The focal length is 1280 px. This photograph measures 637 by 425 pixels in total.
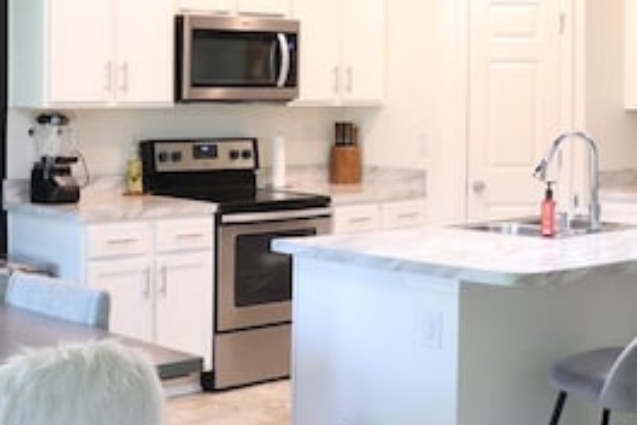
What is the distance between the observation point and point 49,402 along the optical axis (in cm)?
259

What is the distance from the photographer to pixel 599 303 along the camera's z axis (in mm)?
4432

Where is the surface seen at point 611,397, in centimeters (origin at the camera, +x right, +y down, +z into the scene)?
(82, 51, 372)

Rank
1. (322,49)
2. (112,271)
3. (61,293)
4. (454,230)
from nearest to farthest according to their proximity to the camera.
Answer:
(61,293) → (454,230) → (112,271) → (322,49)

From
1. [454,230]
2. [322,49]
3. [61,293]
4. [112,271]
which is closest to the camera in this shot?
[61,293]

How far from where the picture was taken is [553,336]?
423cm

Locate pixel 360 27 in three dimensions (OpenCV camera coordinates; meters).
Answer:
(0.22, -0.97, 6.74)

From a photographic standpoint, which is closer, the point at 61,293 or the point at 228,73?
the point at 61,293

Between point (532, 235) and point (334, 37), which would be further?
point (334, 37)

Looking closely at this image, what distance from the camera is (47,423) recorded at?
2.60 m

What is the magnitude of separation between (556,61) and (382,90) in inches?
36.1

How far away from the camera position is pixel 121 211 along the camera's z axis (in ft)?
17.9

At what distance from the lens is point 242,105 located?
261 inches

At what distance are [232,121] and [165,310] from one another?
1330mm

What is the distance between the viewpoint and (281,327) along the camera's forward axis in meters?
6.05

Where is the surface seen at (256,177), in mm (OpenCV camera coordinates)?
(-321, -183, 6666)

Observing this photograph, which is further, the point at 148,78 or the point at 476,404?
the point at 148,78

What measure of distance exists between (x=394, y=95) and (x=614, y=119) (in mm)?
1206

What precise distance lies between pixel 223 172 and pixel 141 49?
2.99 ft

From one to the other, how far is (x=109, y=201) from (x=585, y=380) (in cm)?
261

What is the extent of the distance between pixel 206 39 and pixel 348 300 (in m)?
2.26

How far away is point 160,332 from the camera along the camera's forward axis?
5.63 m

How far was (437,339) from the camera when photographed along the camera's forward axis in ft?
12.7
